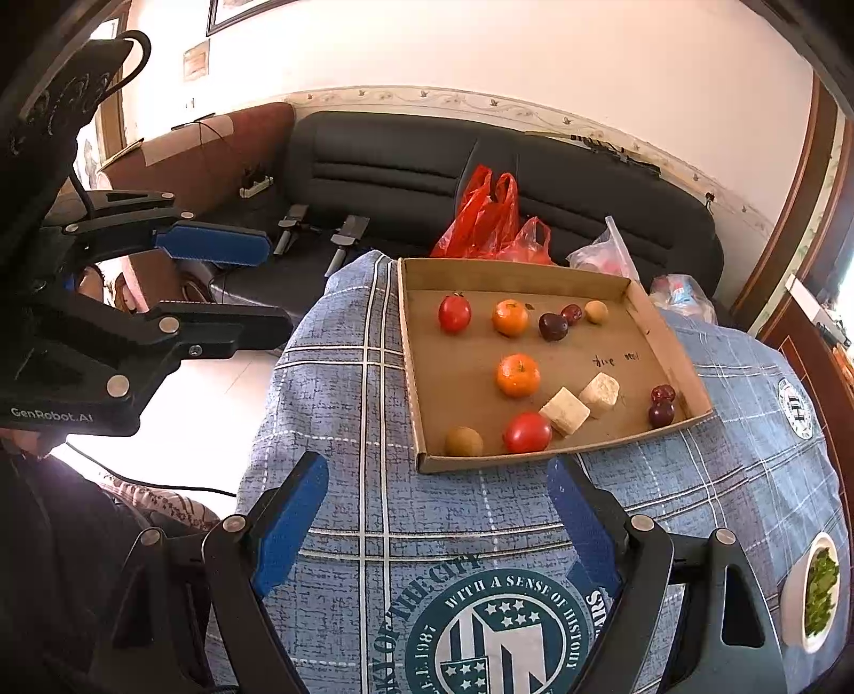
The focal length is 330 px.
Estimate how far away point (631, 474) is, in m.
0.232
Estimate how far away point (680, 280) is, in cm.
77.0
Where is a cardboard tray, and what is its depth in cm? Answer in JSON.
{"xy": [452, 386], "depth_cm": 26.7}
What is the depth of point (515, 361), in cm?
25.3
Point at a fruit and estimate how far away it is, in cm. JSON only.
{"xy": [517, 377], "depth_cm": 24.8}
